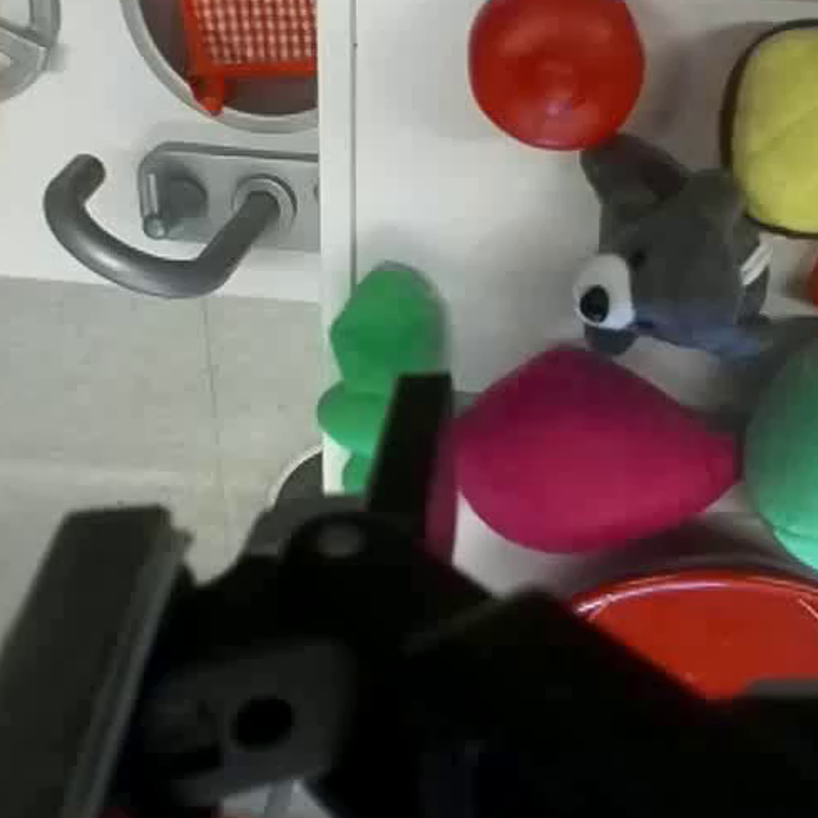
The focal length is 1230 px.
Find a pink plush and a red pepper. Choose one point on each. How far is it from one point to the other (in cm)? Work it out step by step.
Pink plush: pixel (589, 452), depth ~ 31.0 cm
Red pepper: pixel (559, 54), depth ~ 26.5 cm
Difference across the image ~ 9.2 cm
Depth difference = 31.0 - 26.5 = 4.5 cm
Distance = sqrt(difference across the image**2 + depth difference**2) = sqrt(9.2**2 + 4.5**2) = 10.2 cm
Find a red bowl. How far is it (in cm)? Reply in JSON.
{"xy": [765, 639], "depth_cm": 37.4}
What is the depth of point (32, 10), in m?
0.702
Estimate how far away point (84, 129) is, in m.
0.734
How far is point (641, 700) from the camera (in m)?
0.087
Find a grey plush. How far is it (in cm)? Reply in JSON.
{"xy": [681, 268], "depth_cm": 27.8}
